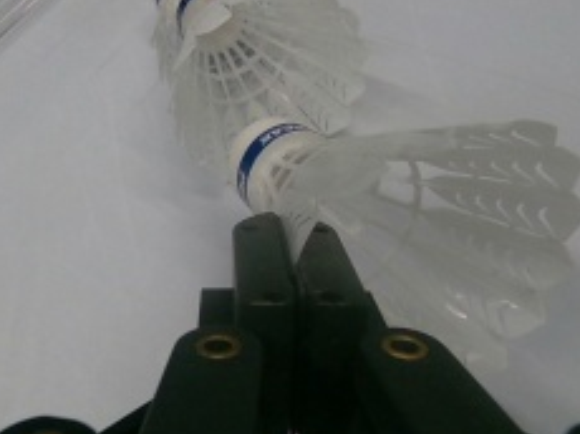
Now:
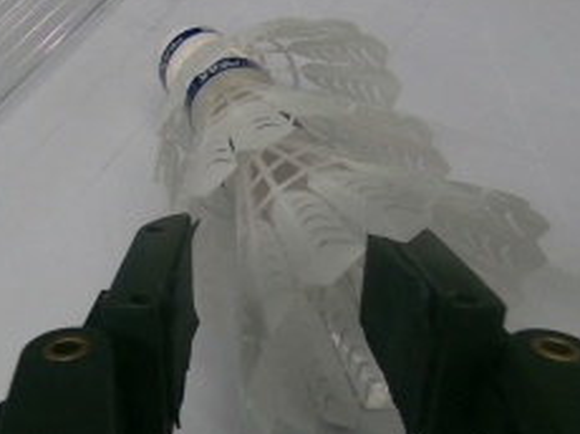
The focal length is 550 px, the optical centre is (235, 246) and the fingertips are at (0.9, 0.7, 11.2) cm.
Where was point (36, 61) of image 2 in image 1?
out of view
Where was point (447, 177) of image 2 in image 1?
[360, 64]
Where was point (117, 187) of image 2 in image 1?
[114, 79]
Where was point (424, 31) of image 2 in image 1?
out of view
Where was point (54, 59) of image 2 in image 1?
out of view
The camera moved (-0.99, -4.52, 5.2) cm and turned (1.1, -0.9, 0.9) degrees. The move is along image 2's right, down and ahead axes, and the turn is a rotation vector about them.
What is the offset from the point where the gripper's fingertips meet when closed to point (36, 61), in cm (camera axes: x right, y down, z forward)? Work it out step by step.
In image 1: out of view, so can't triangulate
Depth by eye ≈ 21.8 cm
Right of the camera = (x - centre x) × depth / focal length = (36 - 235) × 21.8 / 550 = -7.9 cm
Down from the camera = (y - centre y) × depth / focal length = (61 - 246) × 21.8 / 550 = -7.3 cm
From the fingertips = (right, down, depth) - fingertips = (-7.9, -7.3, 21.8) - (0.9, 0.7, 11.2) = (-8.8, -8.0, 10.6) cm
Between the fingers? no
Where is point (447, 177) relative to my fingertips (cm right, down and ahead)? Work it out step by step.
In image 1: (360, 64)
Lens distortion: small
Corrected for the turn = (360, 64) rotated by (-1.1, 0.9, -0.9) degrees = (366, 73)
Shift in y = 73 - 177 = -104 px
Pixels from centre = 73 - 246 = -173 px
Depth = (focal length × move down - pixels from centre × move ahead) / shift = (550 × (-4.52) - (-173) × 5.2) / (-104) = (-2486 - (-899.6)) / (-104) = -1586.4 / (-104) = 15.3 cm
Right of the camera = (x - centre x) × depth / focal length = (447 - 235) × 15.3 / 550 = 5.9 cm
Down from the camera = (y - centre y) × depth / focal length = (177 - 246) × 15.3 / 550 = -1.9 cm
From the fingertips = (right, down, depth) - fingertips = (5.9, -1.9, 15.3) - (0.9, 0.7, 11.2) = (5.0, -2.6, 4.1) cm
Between the fingers? no
